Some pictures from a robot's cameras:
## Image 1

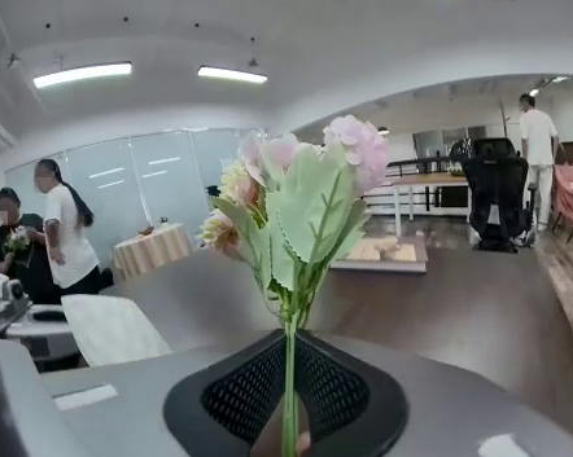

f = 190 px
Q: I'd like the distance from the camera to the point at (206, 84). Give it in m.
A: 3.29 m
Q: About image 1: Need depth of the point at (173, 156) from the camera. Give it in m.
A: 3.10 m
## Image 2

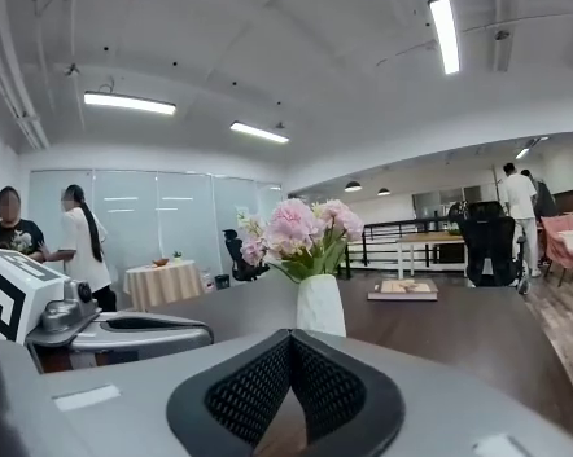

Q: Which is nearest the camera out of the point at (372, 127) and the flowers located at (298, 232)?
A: the flowers located at (298, 232)
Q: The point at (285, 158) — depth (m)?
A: 5.12 m
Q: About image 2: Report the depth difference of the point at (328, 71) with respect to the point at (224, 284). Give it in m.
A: -0.89 m
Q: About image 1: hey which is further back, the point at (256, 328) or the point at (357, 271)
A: the point at (357, 271)
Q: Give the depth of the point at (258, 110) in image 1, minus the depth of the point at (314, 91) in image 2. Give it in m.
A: 0.99 m
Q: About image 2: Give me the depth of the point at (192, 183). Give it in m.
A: 3.50 m
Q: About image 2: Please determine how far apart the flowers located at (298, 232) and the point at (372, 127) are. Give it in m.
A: 4.08 m
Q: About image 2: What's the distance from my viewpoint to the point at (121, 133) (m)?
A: 2.66 m
